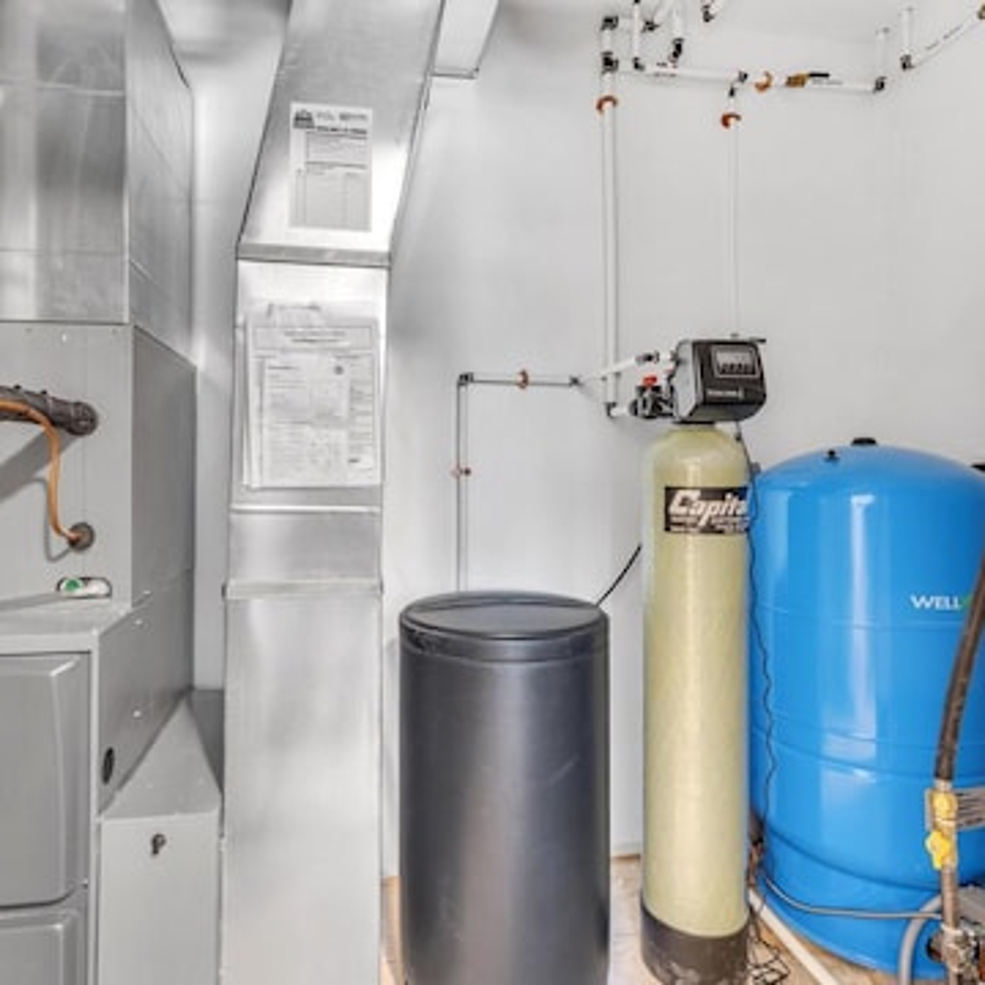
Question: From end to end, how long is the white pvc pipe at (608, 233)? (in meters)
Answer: 0.82

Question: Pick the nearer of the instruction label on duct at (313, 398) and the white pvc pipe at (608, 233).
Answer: instruction label on duct

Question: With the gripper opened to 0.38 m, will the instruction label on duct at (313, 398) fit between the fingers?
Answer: yes

